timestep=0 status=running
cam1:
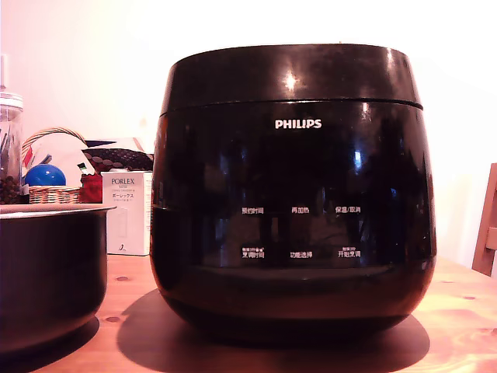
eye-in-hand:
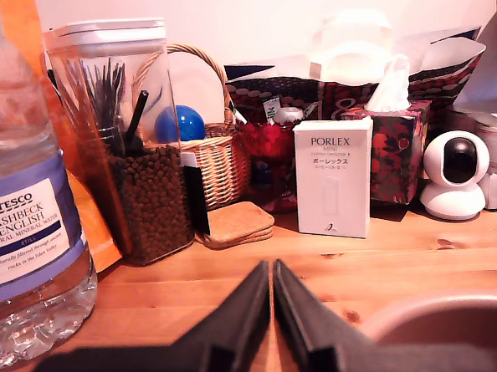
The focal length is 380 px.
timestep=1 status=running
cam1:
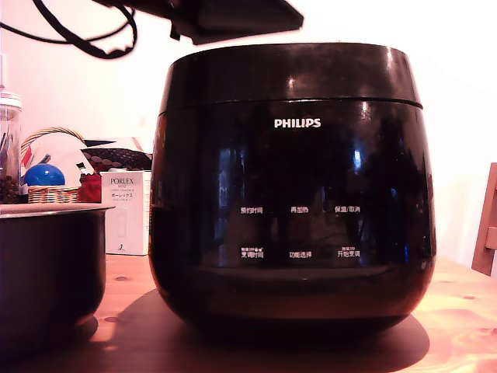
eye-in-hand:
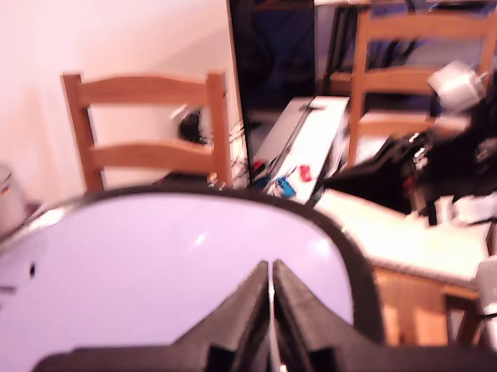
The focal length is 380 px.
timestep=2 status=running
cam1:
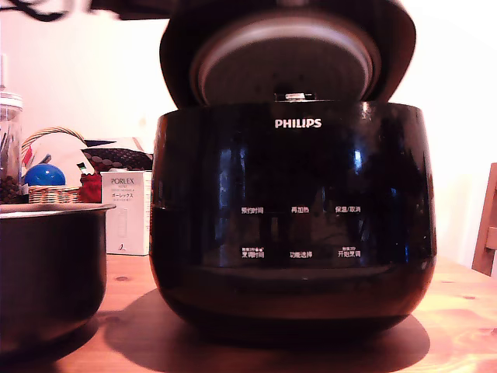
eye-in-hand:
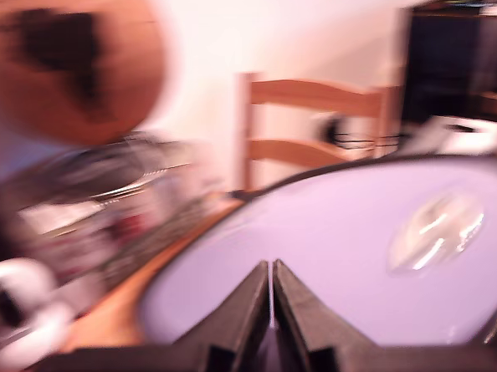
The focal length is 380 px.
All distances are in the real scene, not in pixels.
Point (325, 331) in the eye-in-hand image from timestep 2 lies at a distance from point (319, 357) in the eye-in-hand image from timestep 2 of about 2 centimetres.
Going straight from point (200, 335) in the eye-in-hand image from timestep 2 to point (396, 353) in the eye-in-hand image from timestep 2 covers 4 centimetres.
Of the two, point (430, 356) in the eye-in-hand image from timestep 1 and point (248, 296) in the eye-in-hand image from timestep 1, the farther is point (248, 296) in the eye-in-hand image from timestep 1.
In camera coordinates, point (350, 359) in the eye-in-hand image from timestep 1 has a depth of 5 centimetres.
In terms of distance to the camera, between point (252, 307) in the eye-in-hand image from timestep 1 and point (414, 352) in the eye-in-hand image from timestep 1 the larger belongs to point (252, 307) in the eye-in-hand image from timestep 1.
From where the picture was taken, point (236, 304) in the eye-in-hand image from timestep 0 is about 10 centimetres away.
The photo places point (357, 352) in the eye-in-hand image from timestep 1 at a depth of 6 centimetres.
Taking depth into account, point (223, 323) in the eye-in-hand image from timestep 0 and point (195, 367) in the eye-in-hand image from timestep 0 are 4 centimetres apart.
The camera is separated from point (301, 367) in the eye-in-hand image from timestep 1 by 8 centimetres.
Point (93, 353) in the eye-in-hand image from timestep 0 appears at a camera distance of 6 centimetres.
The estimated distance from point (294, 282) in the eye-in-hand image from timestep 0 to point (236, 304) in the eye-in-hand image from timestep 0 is 2 centimetres.
